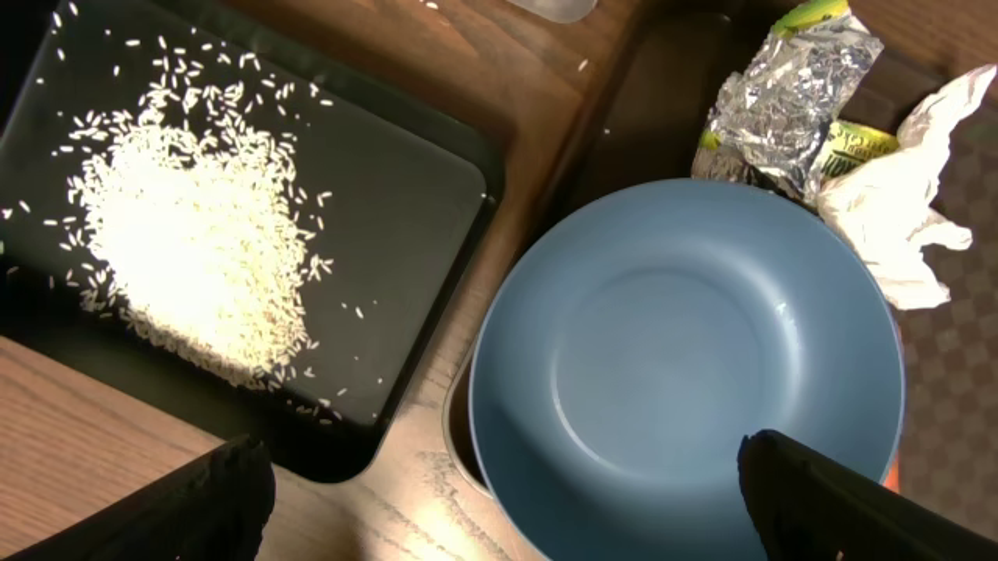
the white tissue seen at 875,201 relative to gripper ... Right: 18.2 centimetres, then up: 0.0 centimetres, then forward: 16.6 centimetres.
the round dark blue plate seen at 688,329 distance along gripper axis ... 16.7 centimetres.
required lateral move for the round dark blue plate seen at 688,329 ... Right.
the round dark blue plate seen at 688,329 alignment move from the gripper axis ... Right: 10.2 centimetres, then down: 7.3 centimetres.
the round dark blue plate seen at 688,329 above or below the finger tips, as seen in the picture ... Above.
